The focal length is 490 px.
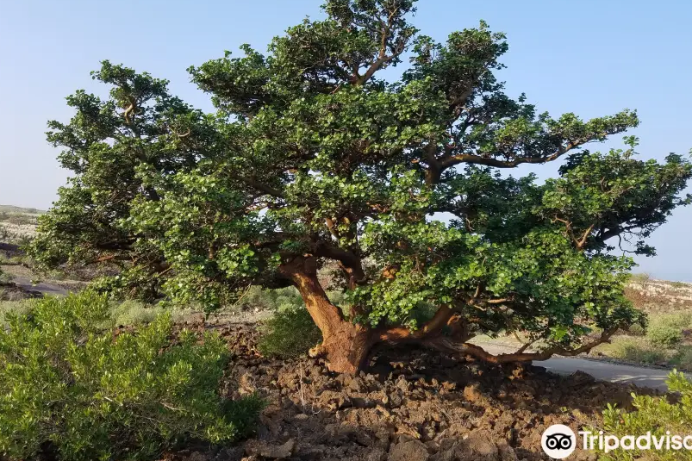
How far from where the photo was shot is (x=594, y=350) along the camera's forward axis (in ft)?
70.8

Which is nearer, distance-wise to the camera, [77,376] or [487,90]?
[77,376]

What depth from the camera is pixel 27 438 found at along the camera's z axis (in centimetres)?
463

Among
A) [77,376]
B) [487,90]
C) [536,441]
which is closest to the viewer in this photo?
[77,376]

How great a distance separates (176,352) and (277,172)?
5.71 m

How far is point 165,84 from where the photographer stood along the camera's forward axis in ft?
34.2

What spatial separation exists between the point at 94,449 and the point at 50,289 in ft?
97.5

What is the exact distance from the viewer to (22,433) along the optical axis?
15.5ft

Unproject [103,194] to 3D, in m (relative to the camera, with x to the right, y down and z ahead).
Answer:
(-4.63, -0.69, 9.31)

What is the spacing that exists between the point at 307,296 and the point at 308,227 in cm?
262

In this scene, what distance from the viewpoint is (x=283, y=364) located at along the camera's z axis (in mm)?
11086

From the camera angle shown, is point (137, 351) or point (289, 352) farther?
point (289, 352)

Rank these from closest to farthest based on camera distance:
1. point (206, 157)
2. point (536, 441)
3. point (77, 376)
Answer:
point (77, 376)
point (536, 441)
point (206, 157)

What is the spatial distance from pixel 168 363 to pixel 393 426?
12.0 ft

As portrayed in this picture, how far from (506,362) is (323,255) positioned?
17.2 ft

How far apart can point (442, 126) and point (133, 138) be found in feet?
19.9

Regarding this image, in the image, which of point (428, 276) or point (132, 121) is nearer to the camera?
point (428, 276)

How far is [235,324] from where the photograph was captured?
1860cm

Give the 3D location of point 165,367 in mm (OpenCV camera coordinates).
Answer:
(-1983, 1500, 5371)

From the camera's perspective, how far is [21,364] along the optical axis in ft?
16.7

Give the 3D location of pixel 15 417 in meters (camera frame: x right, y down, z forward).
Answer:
(-3.11, 1.75, 4.61)

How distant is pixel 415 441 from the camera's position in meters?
6.63

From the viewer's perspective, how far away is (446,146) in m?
10.9
